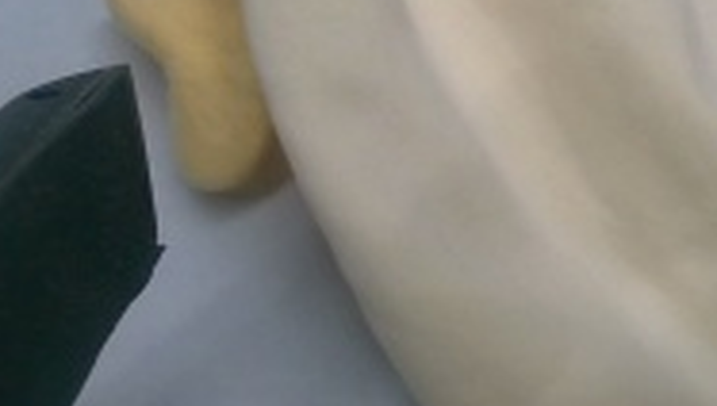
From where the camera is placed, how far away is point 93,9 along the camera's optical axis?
6.31 inches

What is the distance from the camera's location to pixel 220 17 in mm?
147

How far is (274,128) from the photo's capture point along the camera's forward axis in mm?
147

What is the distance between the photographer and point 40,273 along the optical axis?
8.1 centimetres

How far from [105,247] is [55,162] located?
13mm

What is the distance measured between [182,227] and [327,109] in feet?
0.110

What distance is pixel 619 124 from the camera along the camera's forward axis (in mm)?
142

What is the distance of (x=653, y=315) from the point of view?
0.130 metres

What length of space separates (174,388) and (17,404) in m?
0.058

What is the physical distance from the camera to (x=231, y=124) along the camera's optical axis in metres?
0.143

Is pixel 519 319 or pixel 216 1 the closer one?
pixel 519 319

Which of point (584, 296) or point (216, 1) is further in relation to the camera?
point (216, 1)

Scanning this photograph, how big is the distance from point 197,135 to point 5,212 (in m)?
0.069

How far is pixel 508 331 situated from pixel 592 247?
2.3cm

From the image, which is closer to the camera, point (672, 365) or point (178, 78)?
point (672, 365)

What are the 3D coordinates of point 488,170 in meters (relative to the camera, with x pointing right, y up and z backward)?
(0.021, 0.005, -0.134)

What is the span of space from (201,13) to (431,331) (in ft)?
0.225

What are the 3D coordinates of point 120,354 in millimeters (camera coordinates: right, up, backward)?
(-38, -24, -137)

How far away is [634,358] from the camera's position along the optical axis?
0.123 metres

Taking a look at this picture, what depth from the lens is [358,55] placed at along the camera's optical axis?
0.137 meters

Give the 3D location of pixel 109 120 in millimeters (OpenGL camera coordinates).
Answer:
(-27, 9, -93)
